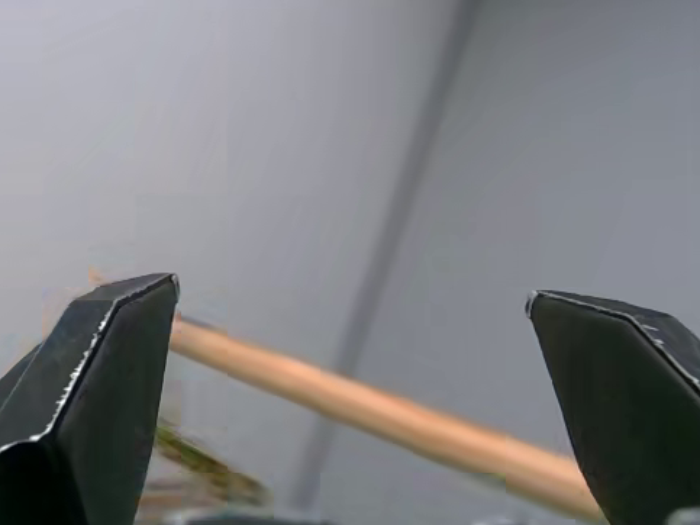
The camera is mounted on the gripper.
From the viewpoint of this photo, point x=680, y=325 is 7.8 cm away.
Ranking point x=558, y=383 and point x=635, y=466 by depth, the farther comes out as point x=558, y=383.
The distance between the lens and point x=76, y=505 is 6.0 cm.
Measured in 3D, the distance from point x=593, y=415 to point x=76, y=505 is 7.2 cm.
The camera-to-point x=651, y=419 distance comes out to 7.5 cm.
